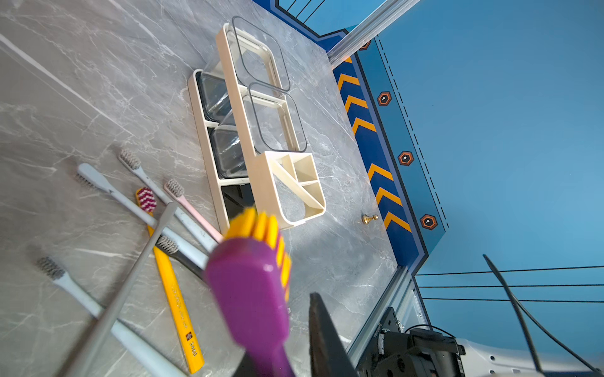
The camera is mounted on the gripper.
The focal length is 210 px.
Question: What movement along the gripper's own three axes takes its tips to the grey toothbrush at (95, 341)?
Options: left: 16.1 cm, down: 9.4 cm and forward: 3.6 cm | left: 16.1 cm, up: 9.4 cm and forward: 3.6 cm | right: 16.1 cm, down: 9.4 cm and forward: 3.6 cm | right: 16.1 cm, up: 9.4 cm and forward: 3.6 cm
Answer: left: 16.1 cm, down: 9.4 cm and forward: 3.6 cm

